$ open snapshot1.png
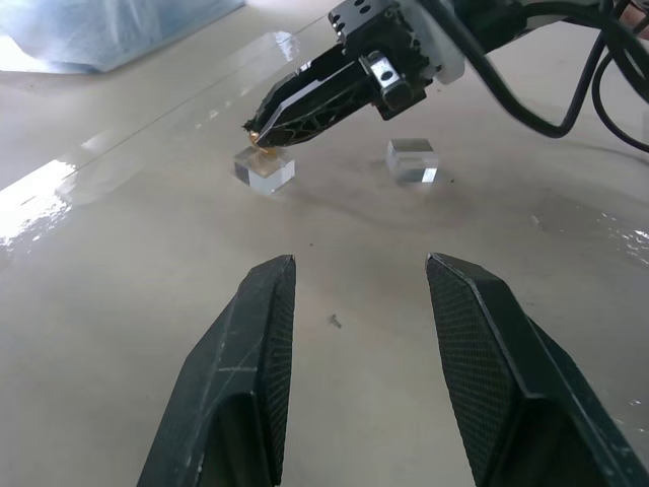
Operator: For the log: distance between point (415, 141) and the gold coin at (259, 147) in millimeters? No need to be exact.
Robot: 106 millimetres
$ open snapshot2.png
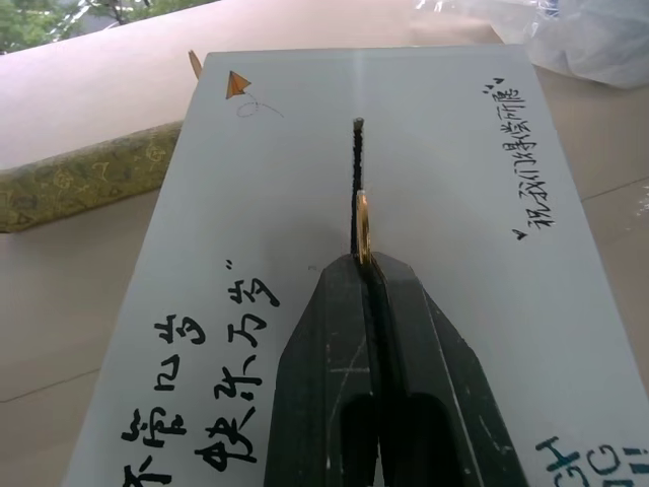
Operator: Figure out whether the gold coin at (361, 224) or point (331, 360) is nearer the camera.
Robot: point (331, 360)
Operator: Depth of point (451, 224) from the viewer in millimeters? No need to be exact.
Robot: 114 millimetres
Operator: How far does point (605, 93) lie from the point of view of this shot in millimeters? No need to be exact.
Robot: 339 millimetres
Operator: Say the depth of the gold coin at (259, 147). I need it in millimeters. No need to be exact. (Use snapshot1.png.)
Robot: 269 millimetres
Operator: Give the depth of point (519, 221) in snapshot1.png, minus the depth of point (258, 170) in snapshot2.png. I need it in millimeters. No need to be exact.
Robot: 135 millimetres
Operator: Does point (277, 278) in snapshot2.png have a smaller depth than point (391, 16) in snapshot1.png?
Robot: yes
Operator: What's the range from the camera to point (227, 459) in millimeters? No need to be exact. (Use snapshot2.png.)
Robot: 85 millimetres
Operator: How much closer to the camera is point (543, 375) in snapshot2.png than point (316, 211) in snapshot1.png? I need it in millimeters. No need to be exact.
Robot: 165 millimetres
